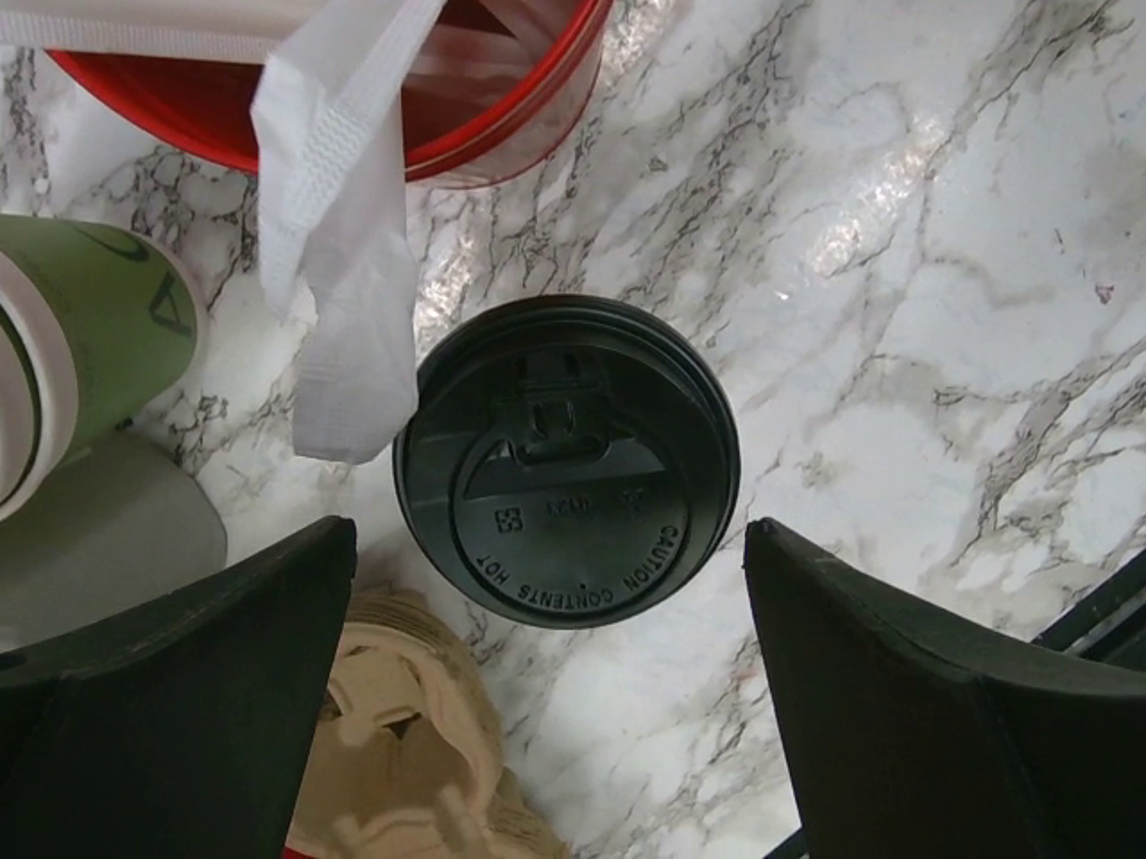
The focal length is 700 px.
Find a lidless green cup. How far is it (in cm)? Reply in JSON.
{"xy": [88, 342], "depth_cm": 19.2}
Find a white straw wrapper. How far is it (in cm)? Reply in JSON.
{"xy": [342, 267], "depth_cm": 8.7}
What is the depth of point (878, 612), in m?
0.089
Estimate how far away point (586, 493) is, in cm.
17.4
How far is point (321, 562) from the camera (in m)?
0.127
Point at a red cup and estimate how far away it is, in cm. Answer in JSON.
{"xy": [477, 136], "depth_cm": 11.5}
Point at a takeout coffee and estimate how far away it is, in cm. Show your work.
Position in the image: (568, 462)
Edge pixels: (512, 618), (627, 304)
Apparent size = sqrt((627 - 512)^2 + (618 - 304)^2) = 334 px
Physical size: about 8.6 cm
Depth = focal length * physical size / apparent size = 700 * 8.6 / 334 = 18.0 cm
